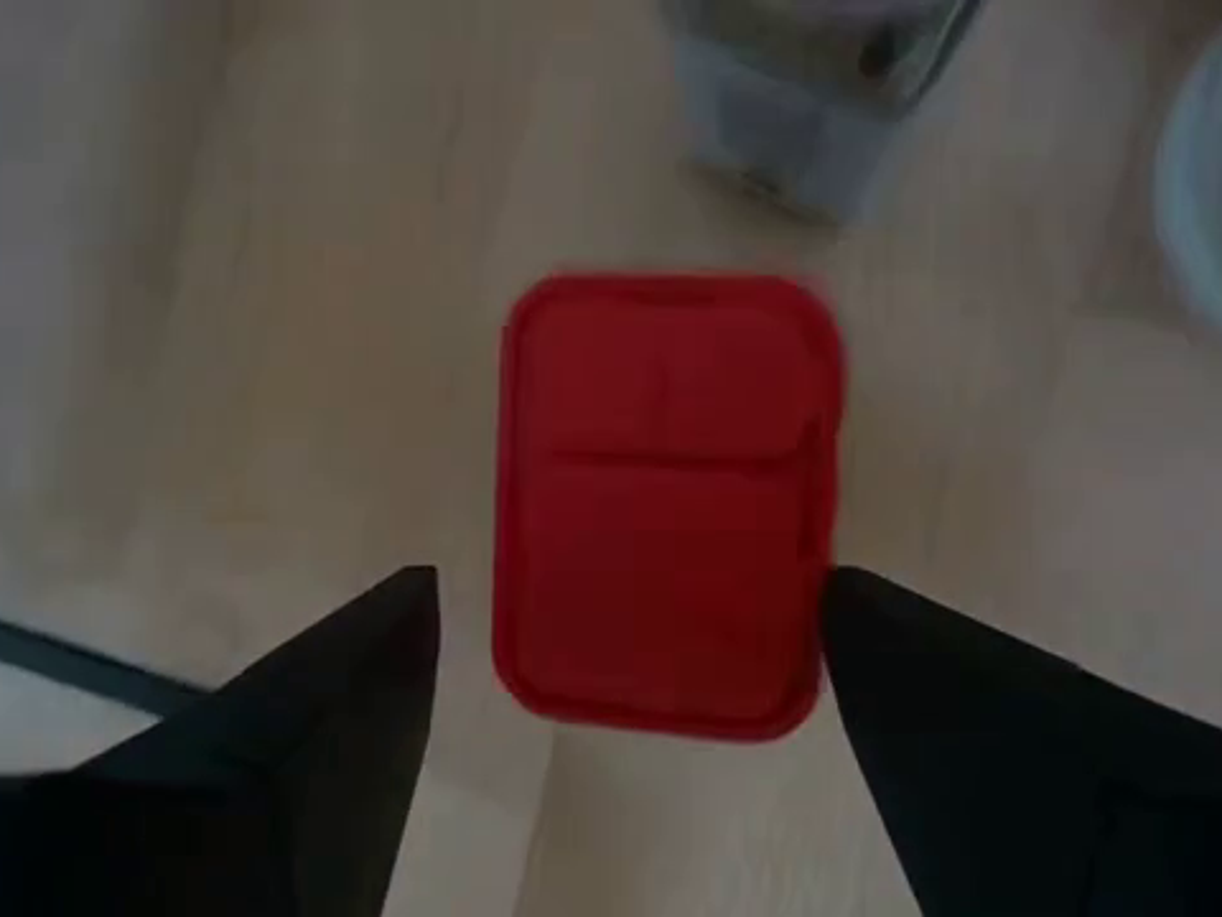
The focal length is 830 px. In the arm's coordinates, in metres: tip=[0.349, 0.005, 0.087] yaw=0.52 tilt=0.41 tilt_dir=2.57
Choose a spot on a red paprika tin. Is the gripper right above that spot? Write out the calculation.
Red paprika tin: pixel (668, 500)
Going straight down, the gripper lands at: (638, 604)
Gap right in the image ≈ 0.004 m
Gap up in the image ≈ 0.014 m
Image right, in the arm's axes = (cos(yaw), sin(yaw)) = (cos(0.52), sin(0.52)) = (0.868, 0.497)
Image up, in the arm's axes = (-sin(yaw), cos(yaw)) = (-0.497, 0.868)
Move = gap right × image right + gap up × image up = 0.004 × (0.868, 0.497) + 0.014 × (-0.497, 0.868) = (-0.003, 0.014) m
Goal = tip + move = (0.349, 0.005) + (-0.003, 0.014) = (0.346, 0.019) m
Length of the move = √((-0.003)² + 0.014²) = 0.014 m
Lined up (within 0.02 m)? 0.014 < 0.02, so yes
